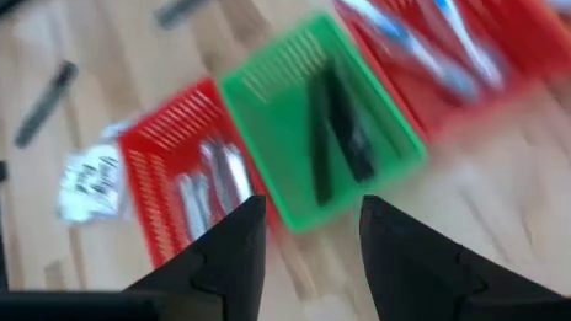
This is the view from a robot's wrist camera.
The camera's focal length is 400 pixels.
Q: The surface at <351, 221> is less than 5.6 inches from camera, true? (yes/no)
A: No.
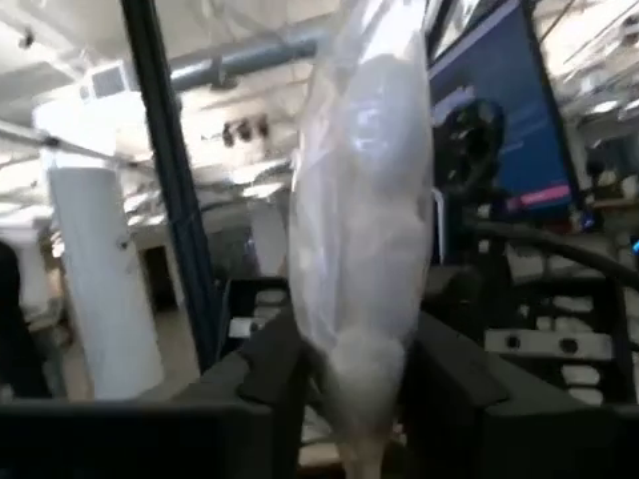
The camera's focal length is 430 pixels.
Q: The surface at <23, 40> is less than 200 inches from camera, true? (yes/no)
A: Yes.
